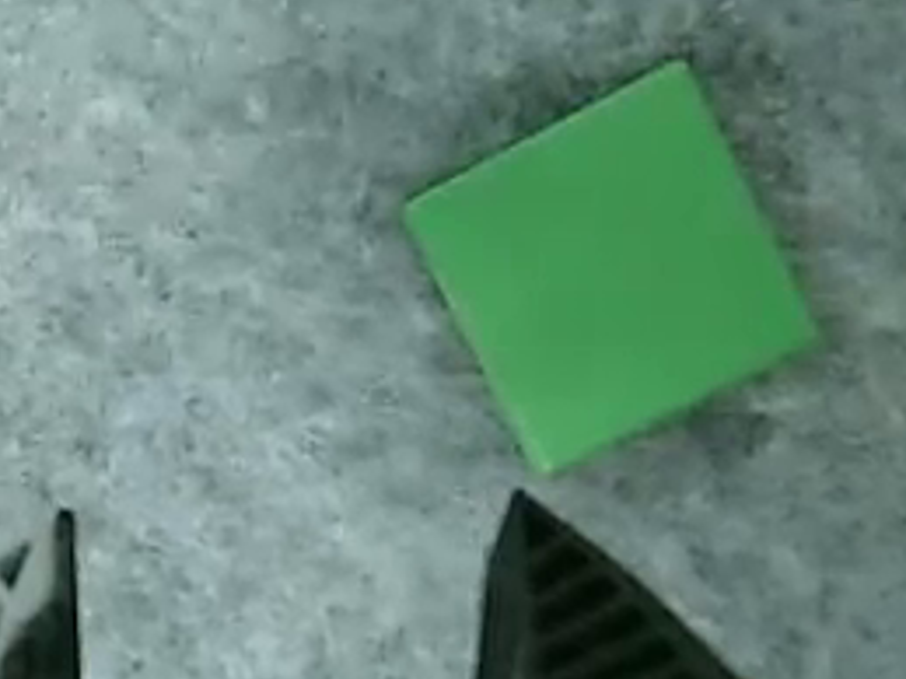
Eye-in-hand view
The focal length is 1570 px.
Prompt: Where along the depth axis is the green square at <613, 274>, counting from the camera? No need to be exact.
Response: I'd say 18 cm.

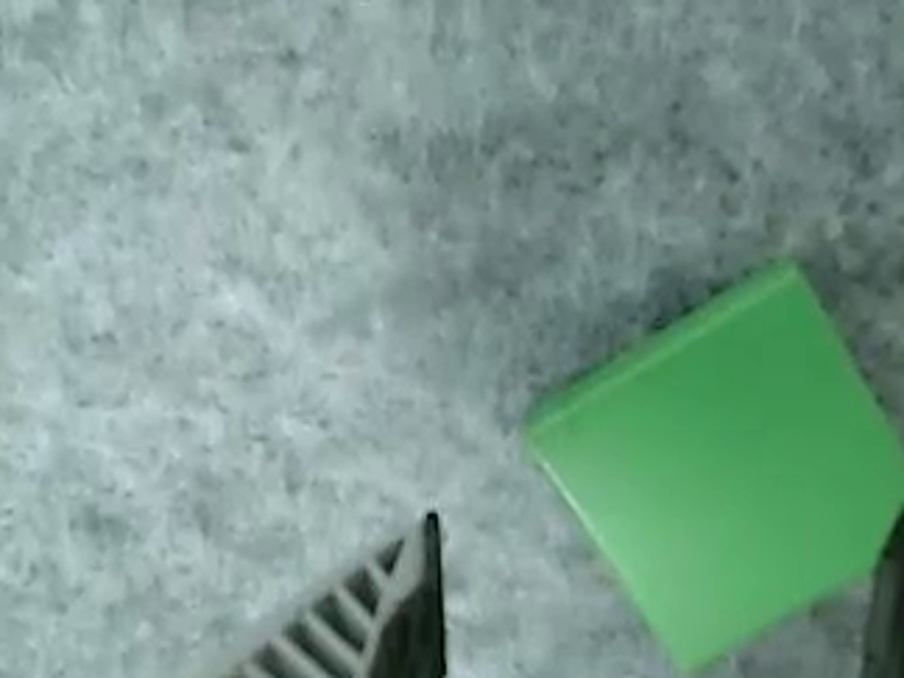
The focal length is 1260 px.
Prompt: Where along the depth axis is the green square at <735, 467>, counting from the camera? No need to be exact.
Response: I'd say 14 cm.

